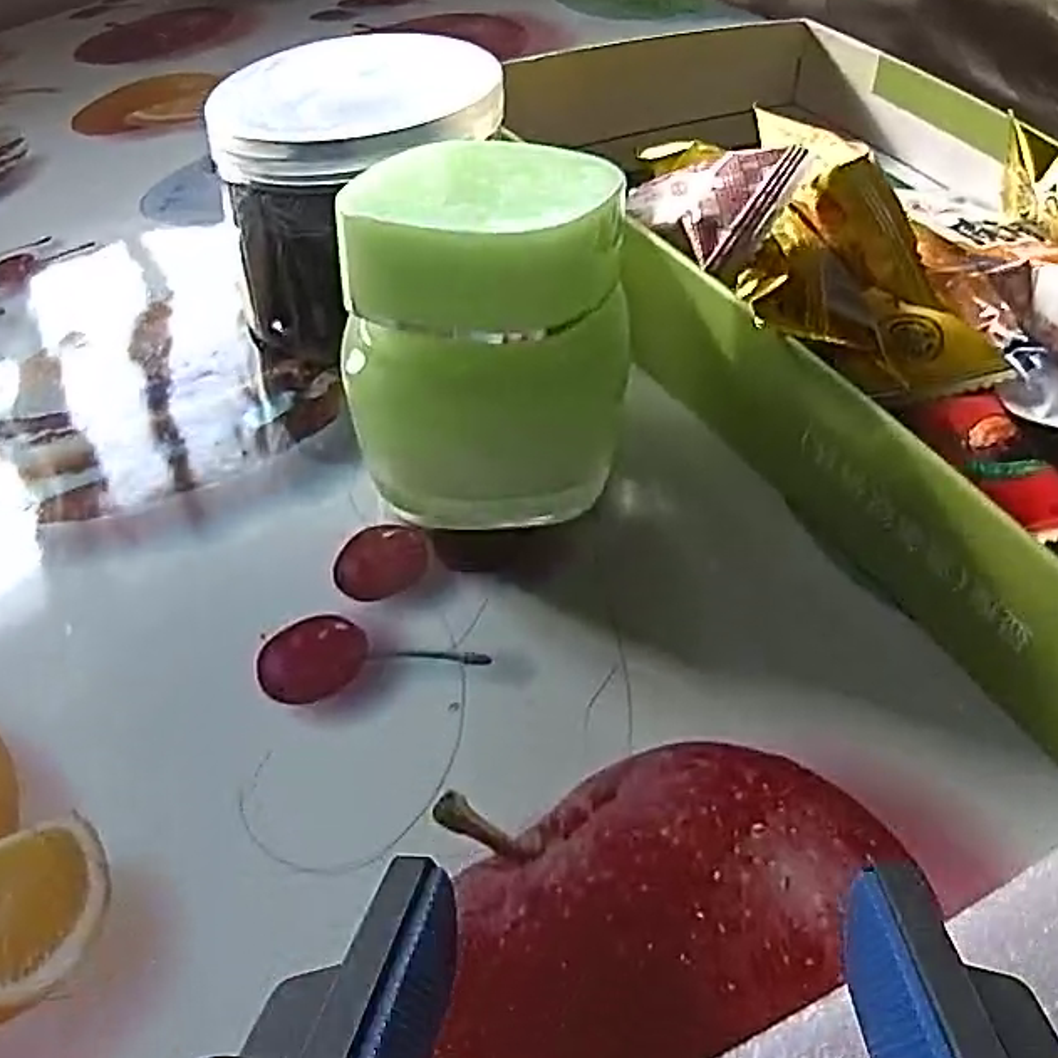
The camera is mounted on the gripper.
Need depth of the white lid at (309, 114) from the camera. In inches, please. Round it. 8 in
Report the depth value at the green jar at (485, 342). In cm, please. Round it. 16 cm
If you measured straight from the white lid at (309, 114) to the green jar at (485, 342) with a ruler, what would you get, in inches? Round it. 3 in
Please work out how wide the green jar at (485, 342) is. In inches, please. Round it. 2 in
